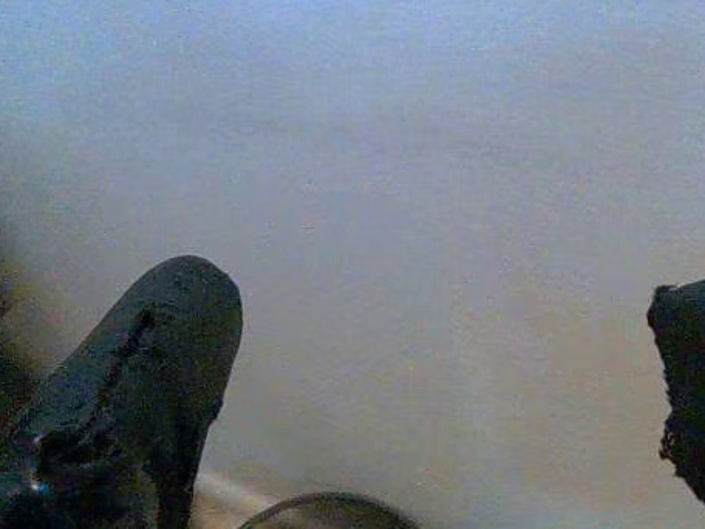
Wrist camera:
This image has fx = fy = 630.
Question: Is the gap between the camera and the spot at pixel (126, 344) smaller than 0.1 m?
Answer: yes

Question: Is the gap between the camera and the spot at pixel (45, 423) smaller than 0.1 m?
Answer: yes

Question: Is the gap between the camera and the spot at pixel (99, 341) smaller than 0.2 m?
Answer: yes

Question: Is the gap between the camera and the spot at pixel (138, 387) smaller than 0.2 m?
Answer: yes

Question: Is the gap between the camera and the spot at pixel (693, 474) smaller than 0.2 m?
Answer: yes

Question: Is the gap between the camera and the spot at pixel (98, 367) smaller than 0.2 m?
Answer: yes

